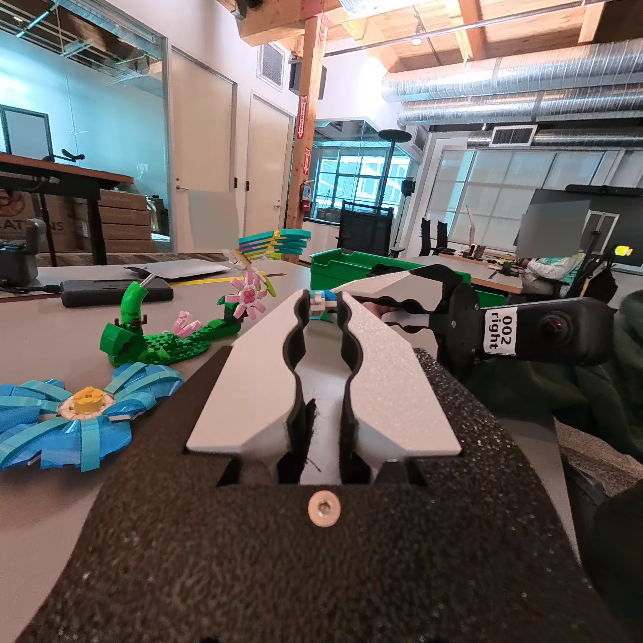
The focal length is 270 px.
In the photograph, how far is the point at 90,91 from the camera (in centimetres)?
277.7

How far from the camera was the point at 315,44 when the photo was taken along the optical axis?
3099mm

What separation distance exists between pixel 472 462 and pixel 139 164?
4.41 metres

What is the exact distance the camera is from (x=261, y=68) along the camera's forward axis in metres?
4.00

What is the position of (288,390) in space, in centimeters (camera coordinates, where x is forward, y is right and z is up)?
(7.9, -1.0, -2.0)

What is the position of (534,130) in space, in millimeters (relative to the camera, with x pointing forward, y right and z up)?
(4727, 3735, 3342)

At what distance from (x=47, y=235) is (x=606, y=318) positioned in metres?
2.80

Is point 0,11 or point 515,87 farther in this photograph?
point 515,87

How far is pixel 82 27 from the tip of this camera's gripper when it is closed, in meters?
4.40

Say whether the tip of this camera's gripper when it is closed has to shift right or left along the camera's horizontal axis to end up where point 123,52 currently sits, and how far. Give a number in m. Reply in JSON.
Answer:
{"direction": "left", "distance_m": 2.118}

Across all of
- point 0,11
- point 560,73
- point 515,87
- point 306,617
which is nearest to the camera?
point 306,617

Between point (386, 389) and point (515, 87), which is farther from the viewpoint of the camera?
point (515, 87)

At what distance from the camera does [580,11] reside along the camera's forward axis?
3.04 m

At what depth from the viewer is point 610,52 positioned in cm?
294.3

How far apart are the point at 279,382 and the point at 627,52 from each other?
517.8 cm

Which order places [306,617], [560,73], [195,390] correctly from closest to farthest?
1. [306,617]
2. [195,390]
3. [560,73]

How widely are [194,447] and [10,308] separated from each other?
1.432 feet

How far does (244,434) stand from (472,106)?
5.93m

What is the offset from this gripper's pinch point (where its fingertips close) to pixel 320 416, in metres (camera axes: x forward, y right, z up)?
(0.085, -0.001, -0.098)

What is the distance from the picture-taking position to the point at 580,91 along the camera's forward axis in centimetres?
355.3

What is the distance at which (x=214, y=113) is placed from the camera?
3.75m

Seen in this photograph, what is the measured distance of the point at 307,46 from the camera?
3149 mm

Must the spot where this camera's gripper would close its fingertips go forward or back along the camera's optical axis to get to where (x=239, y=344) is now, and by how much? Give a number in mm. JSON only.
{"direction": "back", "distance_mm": 56}

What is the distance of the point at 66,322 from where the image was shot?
317 mm

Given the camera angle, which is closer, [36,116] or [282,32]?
[36,116]

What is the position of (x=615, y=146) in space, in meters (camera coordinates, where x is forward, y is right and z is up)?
(4.393, 4.791, 2.855)

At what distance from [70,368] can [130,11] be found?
438.8 cm
